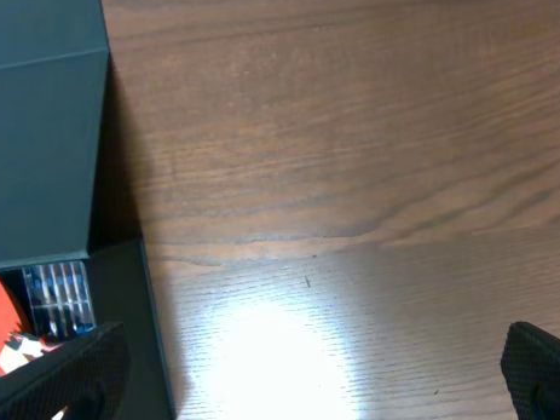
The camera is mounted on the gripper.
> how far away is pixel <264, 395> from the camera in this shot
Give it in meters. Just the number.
0.367
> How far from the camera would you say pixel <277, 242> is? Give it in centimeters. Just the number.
34.9
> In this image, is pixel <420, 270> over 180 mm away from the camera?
yes
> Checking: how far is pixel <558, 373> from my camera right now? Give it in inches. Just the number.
2.8
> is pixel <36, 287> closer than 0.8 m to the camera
yes
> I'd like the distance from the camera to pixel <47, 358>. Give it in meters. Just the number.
0.075
